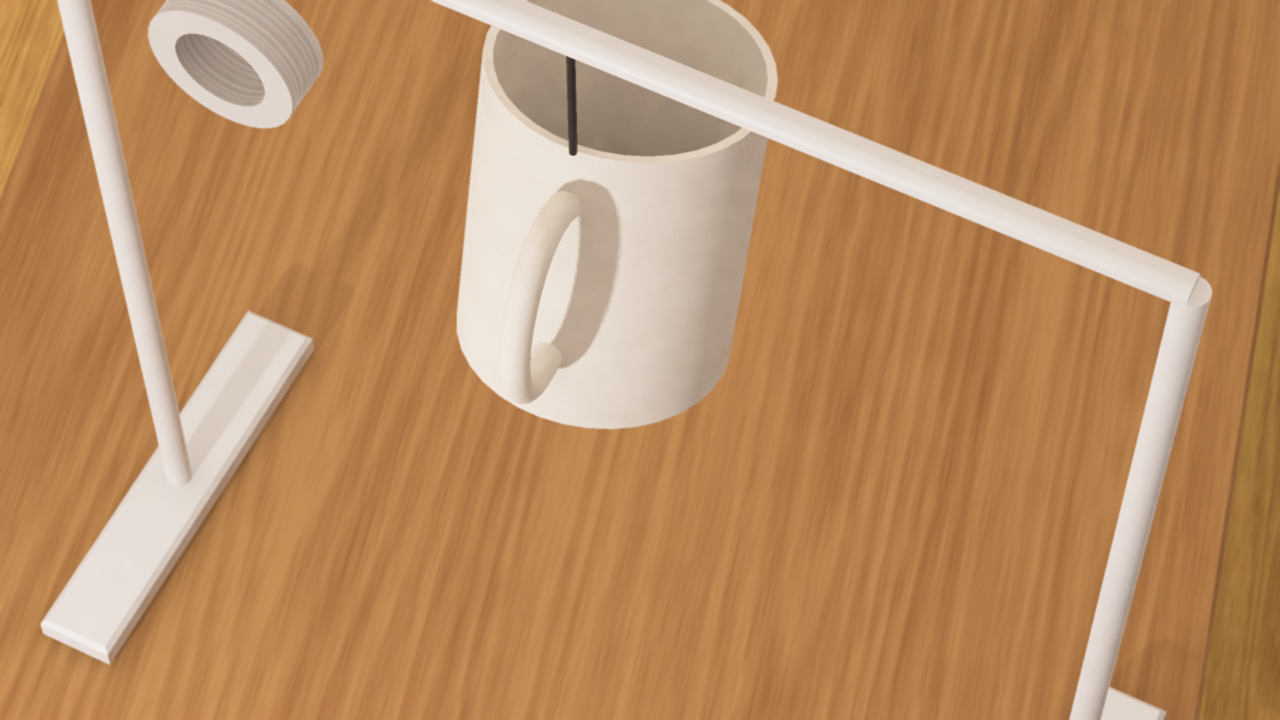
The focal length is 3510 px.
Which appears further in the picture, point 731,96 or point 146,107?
point 146,107

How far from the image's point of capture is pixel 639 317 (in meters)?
1.099

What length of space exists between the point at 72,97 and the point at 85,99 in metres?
0.340

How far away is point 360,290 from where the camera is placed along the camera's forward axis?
4.738 feet

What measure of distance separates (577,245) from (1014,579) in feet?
1.180

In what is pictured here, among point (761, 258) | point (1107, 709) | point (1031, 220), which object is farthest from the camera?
point (761, 258)

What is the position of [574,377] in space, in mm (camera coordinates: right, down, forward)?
(-21, 6, 1117)

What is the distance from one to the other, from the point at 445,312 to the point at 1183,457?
0.305 metres

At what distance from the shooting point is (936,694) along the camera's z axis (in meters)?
1.348

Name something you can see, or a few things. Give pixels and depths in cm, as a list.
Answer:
- mug [610,227]: 107.1 cm

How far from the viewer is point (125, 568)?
1362 mm

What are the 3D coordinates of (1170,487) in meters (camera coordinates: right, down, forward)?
(0.211, 0.051, 1.396)

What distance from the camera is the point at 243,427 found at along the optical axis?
139.6cm

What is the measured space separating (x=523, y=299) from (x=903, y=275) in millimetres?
420

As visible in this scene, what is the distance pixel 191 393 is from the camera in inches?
55.83

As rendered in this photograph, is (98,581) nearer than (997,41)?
Yes

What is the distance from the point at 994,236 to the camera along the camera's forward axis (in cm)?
145.9

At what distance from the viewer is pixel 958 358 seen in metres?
1.427
